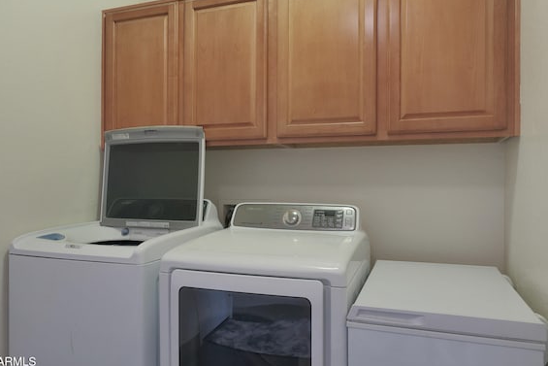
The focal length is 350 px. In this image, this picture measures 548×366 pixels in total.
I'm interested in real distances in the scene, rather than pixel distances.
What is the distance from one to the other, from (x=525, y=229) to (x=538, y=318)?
49cm

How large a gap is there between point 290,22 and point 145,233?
1242 millimetres

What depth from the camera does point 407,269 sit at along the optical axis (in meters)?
1.47

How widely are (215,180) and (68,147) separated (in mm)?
790

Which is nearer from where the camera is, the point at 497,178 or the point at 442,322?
the point at 442,322

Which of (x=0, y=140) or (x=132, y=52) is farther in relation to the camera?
(x=132, y=52)

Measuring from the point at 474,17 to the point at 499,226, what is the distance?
0.94 meters

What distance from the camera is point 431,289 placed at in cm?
120

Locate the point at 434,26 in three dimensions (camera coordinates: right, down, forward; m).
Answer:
(0.66, -0.65, 1.43)

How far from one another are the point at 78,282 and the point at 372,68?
58.1 inches

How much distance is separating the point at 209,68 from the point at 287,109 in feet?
1.53

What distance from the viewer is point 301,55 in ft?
5.26

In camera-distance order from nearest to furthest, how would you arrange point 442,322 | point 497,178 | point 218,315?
point 442,322 < point 218,315 < point 497,178

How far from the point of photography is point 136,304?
1269 millimetres

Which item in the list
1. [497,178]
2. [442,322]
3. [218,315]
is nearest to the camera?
[442,322]

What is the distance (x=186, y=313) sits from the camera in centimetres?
126

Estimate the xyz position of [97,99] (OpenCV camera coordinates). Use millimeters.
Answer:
(-976, -462, 1931)

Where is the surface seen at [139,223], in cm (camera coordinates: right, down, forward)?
(-68, 20, 177)

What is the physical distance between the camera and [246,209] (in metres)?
1.77

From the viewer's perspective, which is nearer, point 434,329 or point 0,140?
point 434,329

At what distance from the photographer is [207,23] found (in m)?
1.75

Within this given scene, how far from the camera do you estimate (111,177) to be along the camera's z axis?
1.86m

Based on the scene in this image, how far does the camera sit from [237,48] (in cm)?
170
